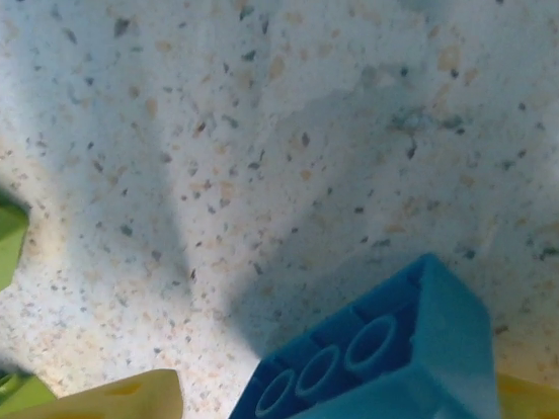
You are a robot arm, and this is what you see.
Query: If the two objects were actually the same size, which would look bigger in the image, the bright blue brick at (384, 390) or the green block at (6, 222)?
Result: the bright blue brick
Query: Would an on-camera flash light the green block at (6, 222) less strongly than the bright blue brick at (384, 390)?
Result: yes
Query: Pushing the green block at (6, 222) over toward the bright blue brick at (384, 390): right or left, camera view?
Result: right
